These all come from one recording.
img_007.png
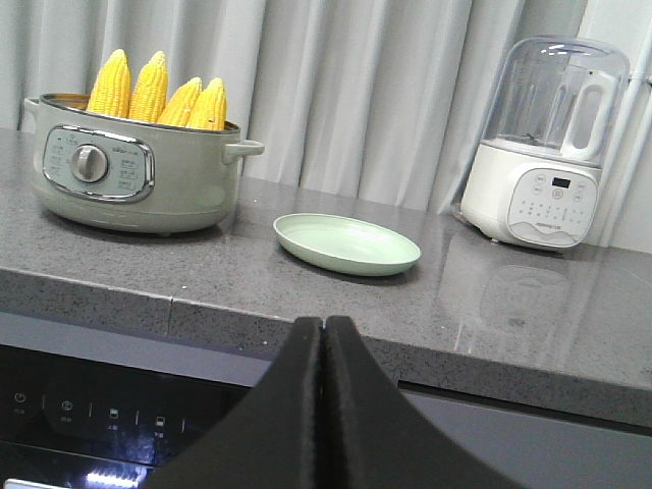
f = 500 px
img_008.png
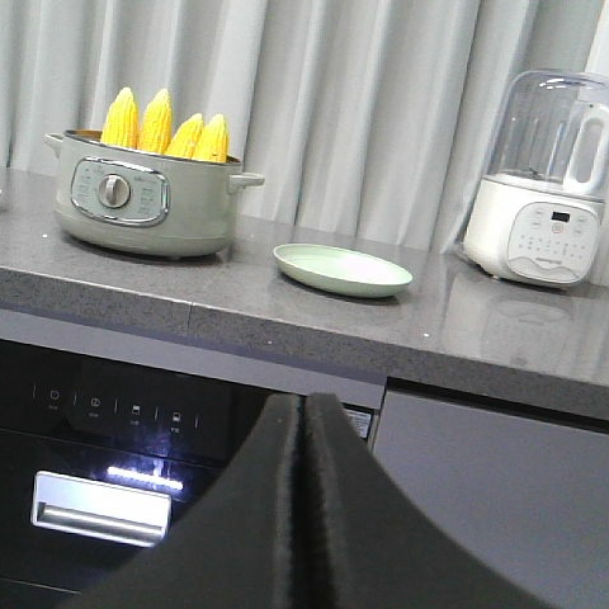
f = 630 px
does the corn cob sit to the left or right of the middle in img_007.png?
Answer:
left
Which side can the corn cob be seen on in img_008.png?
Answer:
left
